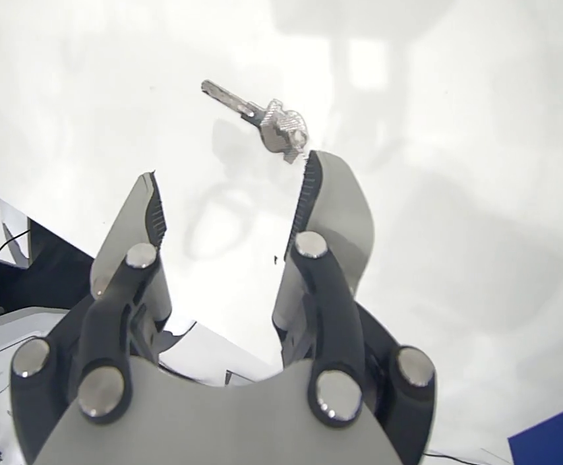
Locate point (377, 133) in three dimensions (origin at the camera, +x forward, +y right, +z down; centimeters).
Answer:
(15.9, 4.8, -4.9)

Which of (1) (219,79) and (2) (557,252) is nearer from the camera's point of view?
(1) (219,79)

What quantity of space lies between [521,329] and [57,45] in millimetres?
333

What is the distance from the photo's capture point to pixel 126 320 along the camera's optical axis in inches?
2.79

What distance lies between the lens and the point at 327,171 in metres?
0.108

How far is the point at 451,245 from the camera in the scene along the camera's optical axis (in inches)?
7.35

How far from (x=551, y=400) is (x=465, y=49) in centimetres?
24.2

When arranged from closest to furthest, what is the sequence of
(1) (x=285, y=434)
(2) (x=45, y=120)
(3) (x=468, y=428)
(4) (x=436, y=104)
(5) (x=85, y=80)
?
(1) (x=285, y=434), (4) (x=436, y=104), (5) (x=85, y=80), (2) (x=45, y=120), (3) (x=468, y=428)

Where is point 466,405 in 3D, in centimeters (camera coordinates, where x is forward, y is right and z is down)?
(25.6, 13.0, 12.2)

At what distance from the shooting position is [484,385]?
0.242 metres

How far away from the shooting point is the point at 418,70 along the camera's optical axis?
5.46 inches

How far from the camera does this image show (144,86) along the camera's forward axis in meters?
0.166

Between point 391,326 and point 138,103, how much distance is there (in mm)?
217

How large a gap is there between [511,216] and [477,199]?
0.062 ft

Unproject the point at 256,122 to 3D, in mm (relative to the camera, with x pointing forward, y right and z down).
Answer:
(166, -14, -60)

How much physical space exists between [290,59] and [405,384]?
0.137m

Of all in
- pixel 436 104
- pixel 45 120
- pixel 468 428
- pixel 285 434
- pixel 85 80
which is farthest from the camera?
pixel 468 428

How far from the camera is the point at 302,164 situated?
0.176m

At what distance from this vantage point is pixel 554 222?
0.168 meters

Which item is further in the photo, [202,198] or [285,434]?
[202,198]

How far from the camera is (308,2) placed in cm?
12.9

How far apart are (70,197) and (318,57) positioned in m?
0.217

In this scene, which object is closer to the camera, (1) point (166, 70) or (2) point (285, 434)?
(2) point (285, 434)
